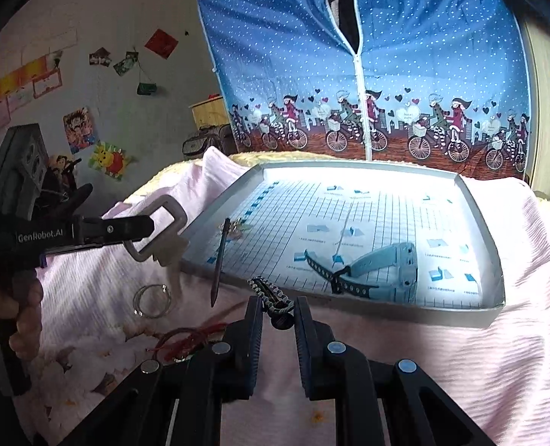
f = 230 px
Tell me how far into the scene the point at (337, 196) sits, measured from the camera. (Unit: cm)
33.1cm
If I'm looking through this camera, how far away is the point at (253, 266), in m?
0.253m
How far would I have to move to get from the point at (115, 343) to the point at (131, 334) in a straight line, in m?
0.024m
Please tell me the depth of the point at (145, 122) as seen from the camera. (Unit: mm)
1825mm
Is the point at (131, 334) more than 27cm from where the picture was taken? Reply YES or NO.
NO
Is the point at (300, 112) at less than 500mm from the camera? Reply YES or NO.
NO
